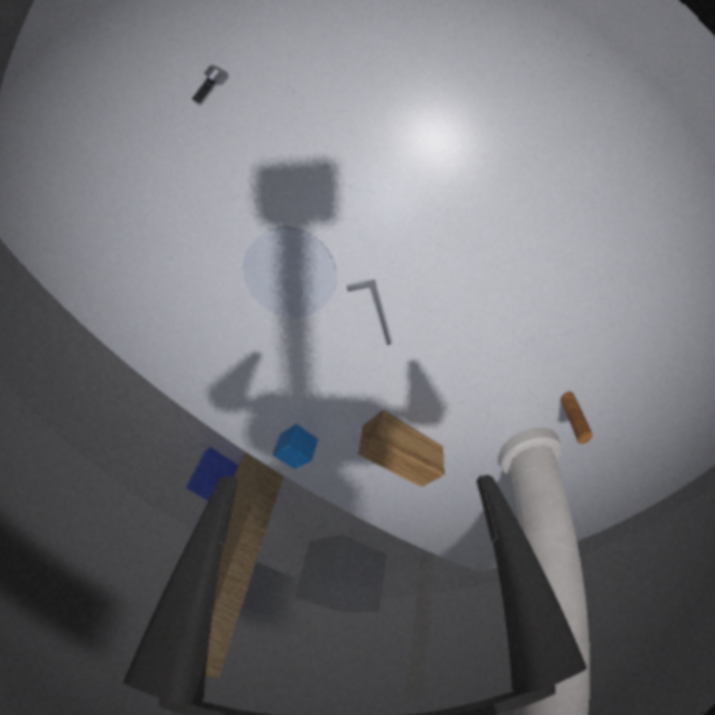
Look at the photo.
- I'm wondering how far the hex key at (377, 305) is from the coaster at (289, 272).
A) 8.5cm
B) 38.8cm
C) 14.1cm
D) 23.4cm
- A
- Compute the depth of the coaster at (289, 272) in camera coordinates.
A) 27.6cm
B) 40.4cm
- A
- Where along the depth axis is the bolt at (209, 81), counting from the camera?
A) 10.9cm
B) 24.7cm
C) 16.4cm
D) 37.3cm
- C
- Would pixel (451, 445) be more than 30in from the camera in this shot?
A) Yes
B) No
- B
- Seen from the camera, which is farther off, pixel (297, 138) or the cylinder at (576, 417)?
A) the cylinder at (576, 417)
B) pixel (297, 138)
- A
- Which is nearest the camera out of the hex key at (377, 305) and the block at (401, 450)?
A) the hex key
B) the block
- A
